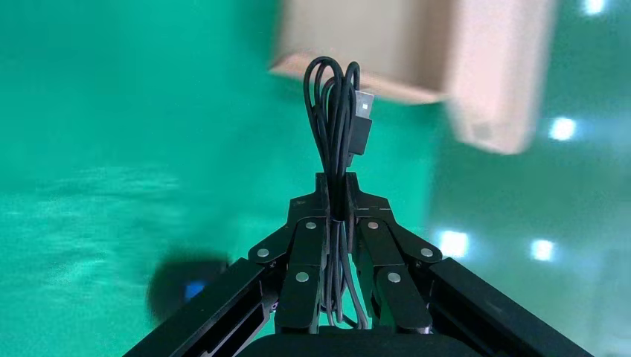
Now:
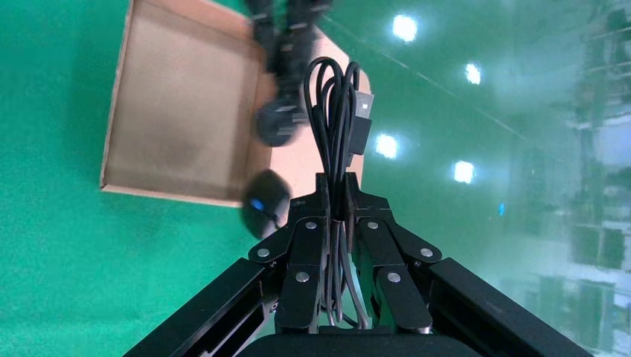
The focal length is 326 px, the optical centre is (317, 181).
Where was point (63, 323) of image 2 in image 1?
[254, 210]
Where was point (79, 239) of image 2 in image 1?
[265, 120]
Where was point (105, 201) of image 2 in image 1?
[288, 79]
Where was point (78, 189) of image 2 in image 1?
[262, 62]
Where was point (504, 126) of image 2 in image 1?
out of view
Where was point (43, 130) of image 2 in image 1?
out of view
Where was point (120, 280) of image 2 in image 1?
[304, 171]
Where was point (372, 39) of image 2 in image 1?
out of view
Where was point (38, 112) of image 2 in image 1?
out of view
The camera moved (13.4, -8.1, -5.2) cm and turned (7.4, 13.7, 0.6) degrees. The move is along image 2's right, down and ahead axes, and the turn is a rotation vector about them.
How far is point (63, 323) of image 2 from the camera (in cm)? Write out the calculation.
Same point in image 1: (254, 210)
Lens distortion: small
Corrected for the turn = (254, 210) rotated by (-7.4, -13.7, -0.6) degrees = (166, 259)
Shift in x = 166 - 63 = 103 px
Pixels from centre = 166 - 317 = -151 px
Depth = (focal length * move right - pixels from centre * move ahead) / shift = (326 * 13.4 - (-151) * (-5.2)) / 103 = (4368.4 - 785.2) / 103 = 3583.2 / 103 = 34.8 cm
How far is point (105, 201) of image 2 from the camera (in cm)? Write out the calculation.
Same point in image 1: (288, 79)
Lens distortion: small
Corrected for the turn = (288, 79) rotated by (-7.4, -13.7, -0.6) degrees = (207, 121)
Shift in x = 207 - 105 = 102 px
Pixels from centre = 207 - 317 = -110 px
Depth = (focal length * move right - pixels from centre * move ahead) / shift = (326 * 13.4 - (-110) * (-5.2)) / 102 = (4368.4 - 572) / 102 = 3796.4 / 102 = 37.2 cm
